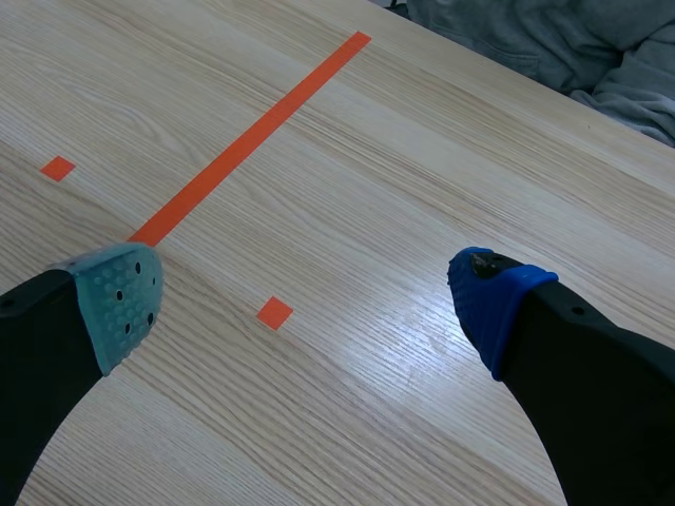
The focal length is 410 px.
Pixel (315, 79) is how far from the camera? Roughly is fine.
Around 0.43 meters.

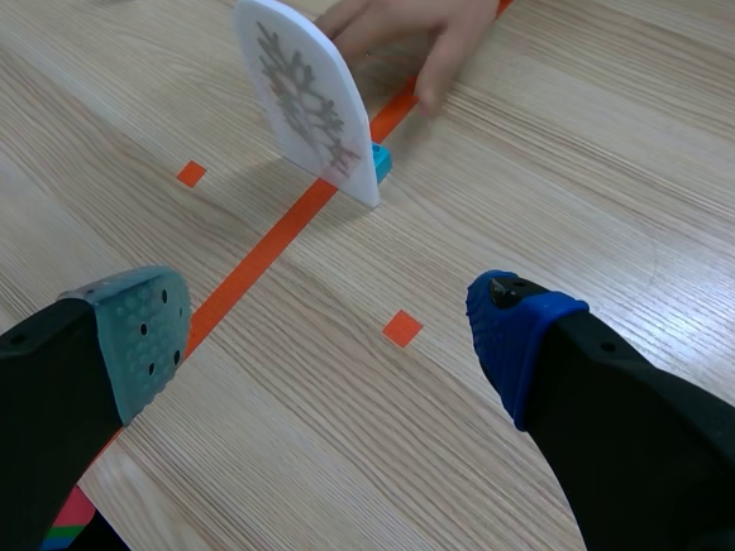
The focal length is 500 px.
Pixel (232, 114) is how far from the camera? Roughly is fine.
Around 0.43 meters.

